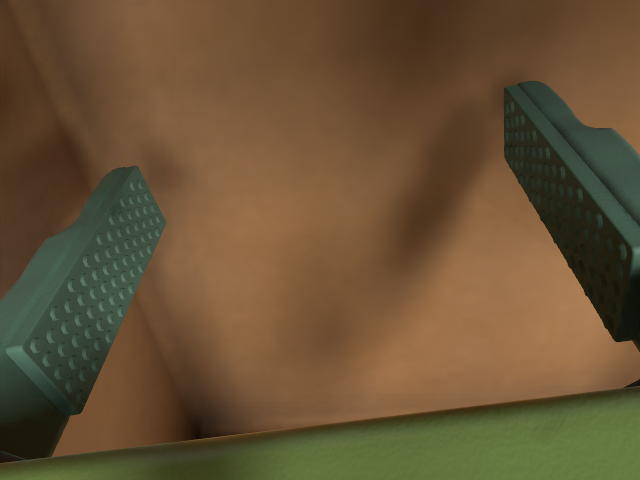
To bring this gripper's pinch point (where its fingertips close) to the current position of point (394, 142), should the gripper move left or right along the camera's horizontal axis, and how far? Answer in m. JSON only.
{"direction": "right", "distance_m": 0.025}

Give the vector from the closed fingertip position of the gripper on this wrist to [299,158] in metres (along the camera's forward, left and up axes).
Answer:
(0.023, 0.007, 0.005)

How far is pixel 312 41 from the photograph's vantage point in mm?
146

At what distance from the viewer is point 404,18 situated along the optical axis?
142mm

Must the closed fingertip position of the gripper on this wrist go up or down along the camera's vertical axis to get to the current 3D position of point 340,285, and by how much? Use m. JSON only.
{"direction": "down", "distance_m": 0.041}

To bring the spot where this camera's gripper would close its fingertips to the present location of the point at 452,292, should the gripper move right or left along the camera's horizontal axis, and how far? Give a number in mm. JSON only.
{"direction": "right", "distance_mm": 54}

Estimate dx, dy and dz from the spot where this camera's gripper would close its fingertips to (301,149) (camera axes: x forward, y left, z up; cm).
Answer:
(2.1, 0.6, 0.7)

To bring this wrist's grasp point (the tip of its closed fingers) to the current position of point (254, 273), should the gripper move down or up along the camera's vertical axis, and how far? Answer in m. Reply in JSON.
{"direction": "down", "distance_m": 0.036}

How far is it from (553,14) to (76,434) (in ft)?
0.616

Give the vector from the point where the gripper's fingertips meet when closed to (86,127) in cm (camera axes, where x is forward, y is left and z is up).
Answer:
(1.8, 7.7, 1.4)

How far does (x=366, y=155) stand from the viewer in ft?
0.545

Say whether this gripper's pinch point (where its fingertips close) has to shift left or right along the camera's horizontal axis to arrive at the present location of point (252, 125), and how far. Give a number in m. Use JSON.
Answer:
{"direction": "left", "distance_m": 0.022}

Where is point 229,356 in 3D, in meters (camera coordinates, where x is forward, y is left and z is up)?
(0.223, 0.041, -0.053)

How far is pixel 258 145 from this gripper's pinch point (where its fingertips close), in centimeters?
3.0

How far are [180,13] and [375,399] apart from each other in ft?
0.602

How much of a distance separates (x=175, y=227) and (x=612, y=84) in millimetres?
153

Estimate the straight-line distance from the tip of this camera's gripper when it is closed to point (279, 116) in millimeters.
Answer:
26

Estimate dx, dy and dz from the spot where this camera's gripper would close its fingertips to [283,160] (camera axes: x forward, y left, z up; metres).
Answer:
(0.023, 0.012, 0.004)

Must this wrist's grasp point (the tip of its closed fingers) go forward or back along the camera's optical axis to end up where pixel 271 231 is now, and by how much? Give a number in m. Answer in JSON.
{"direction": "forward", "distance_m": 0.040}

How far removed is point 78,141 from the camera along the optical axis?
0.164 metres
